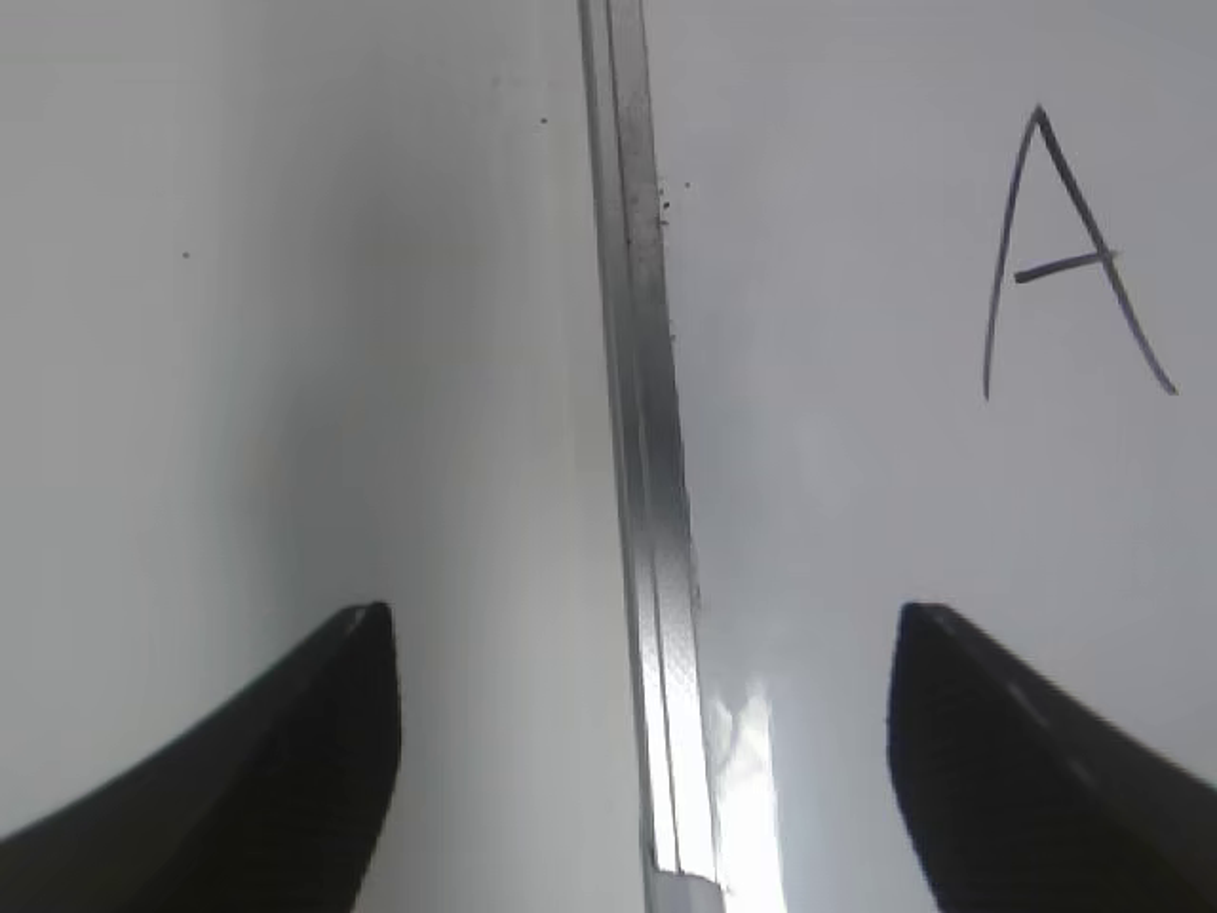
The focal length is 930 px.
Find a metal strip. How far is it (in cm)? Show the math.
Position in the image: (660, 590)
Opposite edges: (616, 442), (679, 437)
Apparent span = sqrt((679 - 616)^2 + (442 - 437)^2) = 63 px
True span ≈ 1.9 cm
Distance = focal length * true span / apparent span = 930 * 1.9 / 63 = 28.0 cm
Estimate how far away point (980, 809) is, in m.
0.093
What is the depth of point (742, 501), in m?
0.281
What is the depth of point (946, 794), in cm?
10.1
